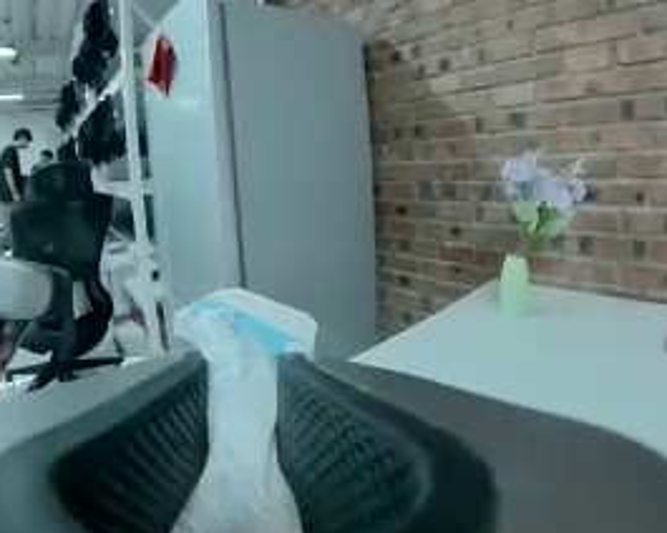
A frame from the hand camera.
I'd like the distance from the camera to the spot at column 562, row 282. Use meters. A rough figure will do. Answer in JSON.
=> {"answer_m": 1.0}
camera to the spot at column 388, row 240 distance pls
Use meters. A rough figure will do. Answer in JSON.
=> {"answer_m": 1.4}
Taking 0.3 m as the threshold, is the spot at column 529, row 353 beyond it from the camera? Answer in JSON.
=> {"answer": true}
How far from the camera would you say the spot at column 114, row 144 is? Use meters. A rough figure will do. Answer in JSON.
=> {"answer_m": 1.3}
